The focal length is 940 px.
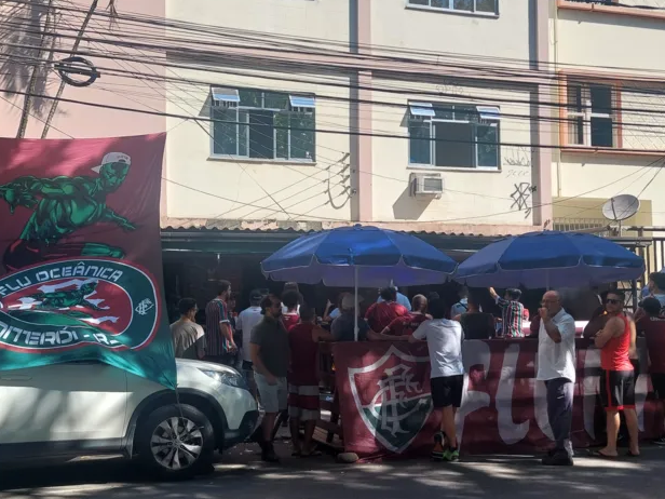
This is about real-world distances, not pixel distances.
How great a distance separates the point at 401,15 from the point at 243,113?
4.16 metres

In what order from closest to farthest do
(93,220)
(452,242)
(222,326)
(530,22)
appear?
(93,220), (222,326), (452,242), (530,22)

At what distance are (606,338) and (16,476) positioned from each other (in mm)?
6079

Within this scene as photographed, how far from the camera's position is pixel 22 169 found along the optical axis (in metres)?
8.25

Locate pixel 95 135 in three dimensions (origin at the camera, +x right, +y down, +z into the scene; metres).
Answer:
(-4.51, -2.17, 17.55)

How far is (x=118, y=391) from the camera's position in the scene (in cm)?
825

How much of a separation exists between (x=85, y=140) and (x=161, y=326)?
6.11 feet

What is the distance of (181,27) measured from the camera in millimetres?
18014

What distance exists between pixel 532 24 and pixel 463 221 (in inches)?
190

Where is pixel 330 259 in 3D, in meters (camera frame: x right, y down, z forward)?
(-0.02, 0.11, 10.42)

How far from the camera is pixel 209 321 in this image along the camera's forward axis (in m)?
13.4

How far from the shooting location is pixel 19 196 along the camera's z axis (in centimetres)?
822

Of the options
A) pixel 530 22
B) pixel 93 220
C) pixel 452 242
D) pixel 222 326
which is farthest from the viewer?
pixel 530 22

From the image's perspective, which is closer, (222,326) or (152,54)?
(222,326)

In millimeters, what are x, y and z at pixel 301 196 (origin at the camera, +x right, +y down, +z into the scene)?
(-630, -1088, 19101)

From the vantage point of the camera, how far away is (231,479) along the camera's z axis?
28.7 feet

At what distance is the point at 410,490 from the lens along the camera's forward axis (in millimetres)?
8205

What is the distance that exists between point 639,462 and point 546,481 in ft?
5.05

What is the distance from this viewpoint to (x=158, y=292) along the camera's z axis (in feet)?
27.4

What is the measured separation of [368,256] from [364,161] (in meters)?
9.22

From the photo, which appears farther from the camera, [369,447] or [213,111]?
[213,111]

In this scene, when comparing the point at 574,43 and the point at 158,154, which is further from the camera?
the point at 574,43

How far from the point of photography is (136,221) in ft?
27.7
